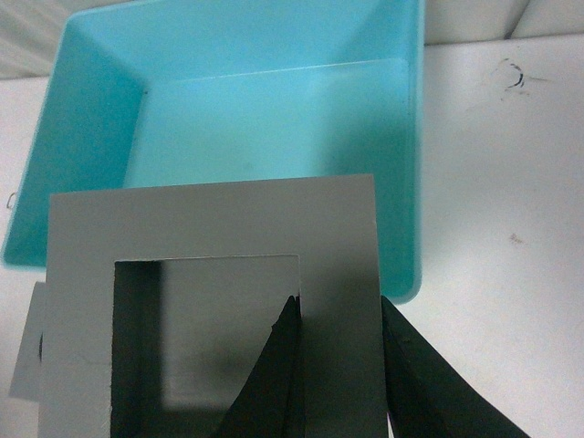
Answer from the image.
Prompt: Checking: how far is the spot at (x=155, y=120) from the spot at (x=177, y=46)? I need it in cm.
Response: Roughly 8.9 centimetres in a straight line.

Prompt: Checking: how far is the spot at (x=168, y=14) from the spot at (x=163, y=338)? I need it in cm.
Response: Roughly 30.5 centimetres in a straight line.

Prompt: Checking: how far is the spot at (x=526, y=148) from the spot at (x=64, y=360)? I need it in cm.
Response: Roughly 33.0 centimetres in a straight line.

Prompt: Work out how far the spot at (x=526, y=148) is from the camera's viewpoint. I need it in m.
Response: I'd estimate 0.290 metres.

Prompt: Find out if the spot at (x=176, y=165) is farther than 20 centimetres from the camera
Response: Yes

